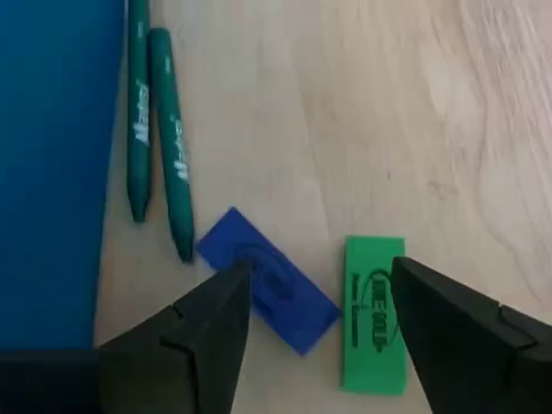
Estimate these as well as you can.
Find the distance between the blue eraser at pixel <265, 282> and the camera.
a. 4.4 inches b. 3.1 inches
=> a.
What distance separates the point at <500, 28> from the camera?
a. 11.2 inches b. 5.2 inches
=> b.
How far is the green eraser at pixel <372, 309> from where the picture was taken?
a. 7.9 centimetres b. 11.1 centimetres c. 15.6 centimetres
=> b.
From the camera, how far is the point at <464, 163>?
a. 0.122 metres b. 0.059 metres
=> a.
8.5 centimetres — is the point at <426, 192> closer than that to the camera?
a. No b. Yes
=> a.
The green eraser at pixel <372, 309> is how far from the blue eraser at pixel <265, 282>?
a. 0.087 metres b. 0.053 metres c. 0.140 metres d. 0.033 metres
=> d.
